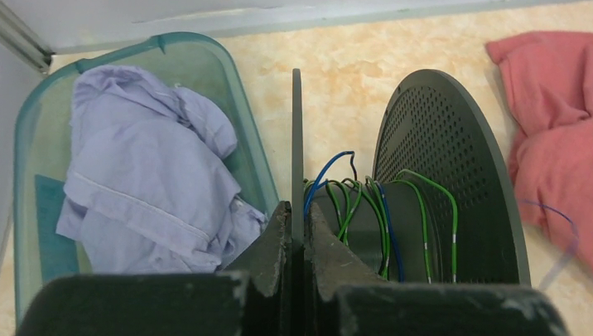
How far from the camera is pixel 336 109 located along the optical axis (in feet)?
1.501

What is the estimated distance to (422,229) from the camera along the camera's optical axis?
16.1cm

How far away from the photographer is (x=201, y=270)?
1.139ft

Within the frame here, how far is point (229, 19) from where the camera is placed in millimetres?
530

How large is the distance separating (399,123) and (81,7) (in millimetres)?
514

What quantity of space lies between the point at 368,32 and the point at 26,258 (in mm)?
477

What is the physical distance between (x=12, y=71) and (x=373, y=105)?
520mm

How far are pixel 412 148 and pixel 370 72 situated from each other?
1.017ft

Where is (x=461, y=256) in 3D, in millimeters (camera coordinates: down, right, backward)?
(34, 64, -137)

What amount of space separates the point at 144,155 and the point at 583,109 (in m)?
0.489

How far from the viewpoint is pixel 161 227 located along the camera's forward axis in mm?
334

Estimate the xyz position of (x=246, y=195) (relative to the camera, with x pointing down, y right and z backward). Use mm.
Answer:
(30, -56, -402)

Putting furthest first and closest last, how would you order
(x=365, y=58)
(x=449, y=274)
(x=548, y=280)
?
(x=365, y=58) → (x=548, y=280) → (x=449, y=274)

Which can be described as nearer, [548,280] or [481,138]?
[481,138]

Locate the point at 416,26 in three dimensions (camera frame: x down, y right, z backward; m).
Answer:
(-0.197, 0.167, -0.495)

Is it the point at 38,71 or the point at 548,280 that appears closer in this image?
the point at 548,280

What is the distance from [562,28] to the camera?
18.64 inches

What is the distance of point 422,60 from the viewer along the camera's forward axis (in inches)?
18.66

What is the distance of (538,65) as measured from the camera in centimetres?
43.4

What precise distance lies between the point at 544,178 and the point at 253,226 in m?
0.299

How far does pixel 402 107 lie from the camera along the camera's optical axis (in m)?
0.201

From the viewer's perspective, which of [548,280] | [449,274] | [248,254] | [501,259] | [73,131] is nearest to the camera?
[248,254]

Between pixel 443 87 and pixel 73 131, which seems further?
pixel 73 131
